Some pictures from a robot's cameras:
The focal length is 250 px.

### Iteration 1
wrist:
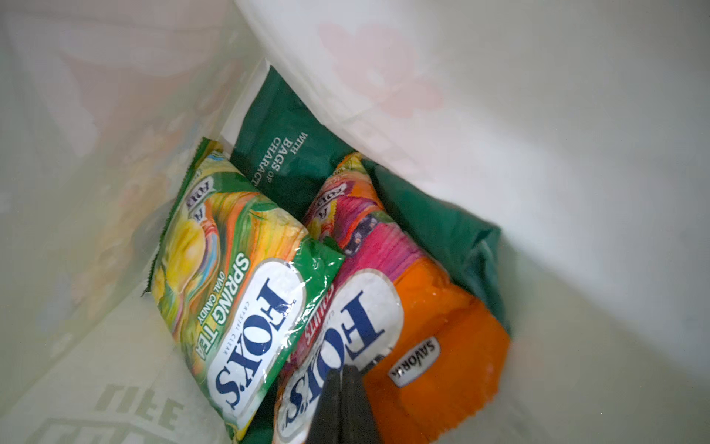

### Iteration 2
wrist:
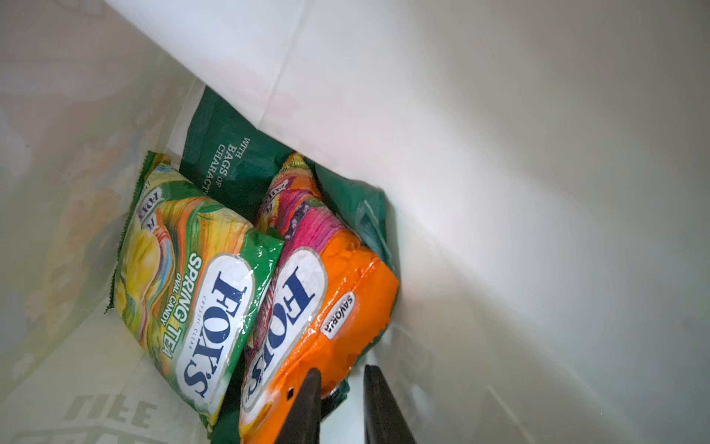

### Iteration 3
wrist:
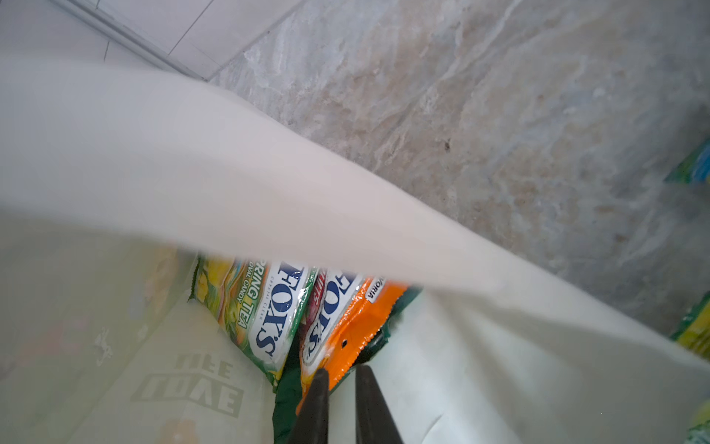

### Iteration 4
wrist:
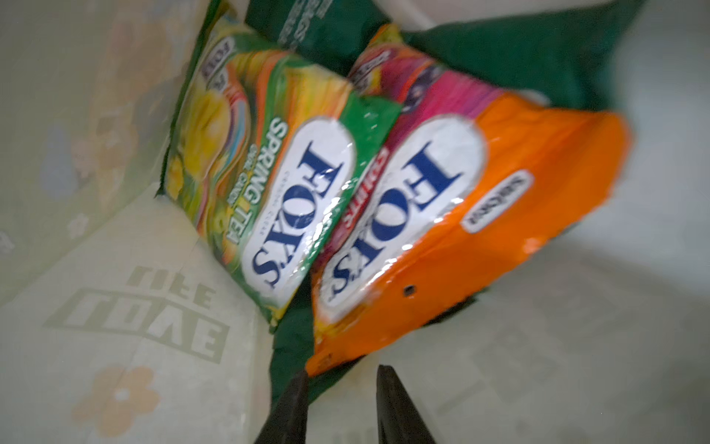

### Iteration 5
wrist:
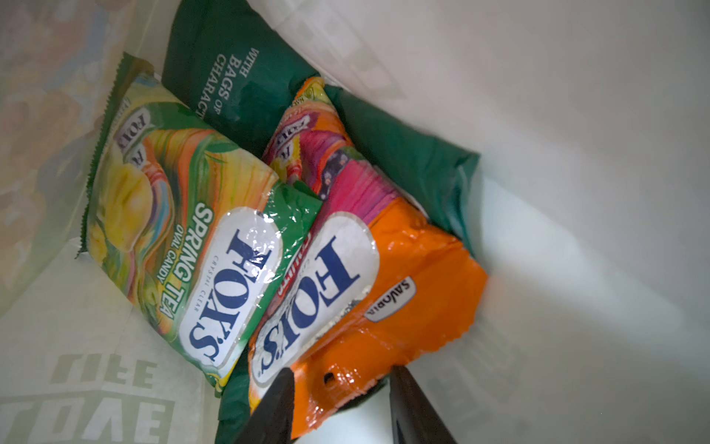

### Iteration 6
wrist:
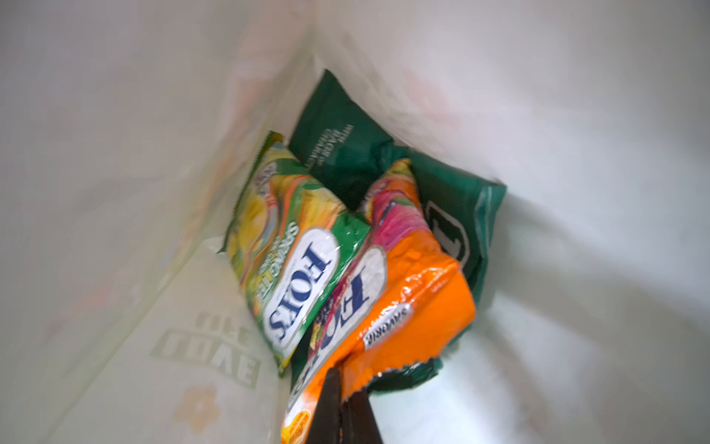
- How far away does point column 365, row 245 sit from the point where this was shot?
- Roughly 138 millimetres.
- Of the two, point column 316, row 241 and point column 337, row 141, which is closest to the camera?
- Point column 316, row 241 is nearer.
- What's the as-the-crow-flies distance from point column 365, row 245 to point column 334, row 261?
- Roughly 30 millimetres in a straight line.
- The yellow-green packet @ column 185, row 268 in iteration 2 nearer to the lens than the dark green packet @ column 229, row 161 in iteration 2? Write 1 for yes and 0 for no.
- 1
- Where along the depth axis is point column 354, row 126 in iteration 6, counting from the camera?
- Point column 354, row 126 in iteration 6 sits about 202 millimetres away.
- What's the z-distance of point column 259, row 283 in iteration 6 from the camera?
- 200 millimetres or so.
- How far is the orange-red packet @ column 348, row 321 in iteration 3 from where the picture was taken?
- Close to 171 millimetres.
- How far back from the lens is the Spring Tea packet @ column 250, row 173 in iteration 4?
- Estimated at 134 millimetres.
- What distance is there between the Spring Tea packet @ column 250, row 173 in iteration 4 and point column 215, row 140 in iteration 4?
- I get 37 millimetres.
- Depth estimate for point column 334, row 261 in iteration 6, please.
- Somewhere near 159 millimetres.
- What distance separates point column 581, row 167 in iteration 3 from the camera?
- Somewhere near 158 millimetres.
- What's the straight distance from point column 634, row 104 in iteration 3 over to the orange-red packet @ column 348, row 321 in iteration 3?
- About 214 millimetres apart.
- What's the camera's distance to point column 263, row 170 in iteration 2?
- Somewhere near 202 millimetres.
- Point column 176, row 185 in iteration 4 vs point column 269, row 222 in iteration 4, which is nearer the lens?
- point column 269, row 222 in iteration 4
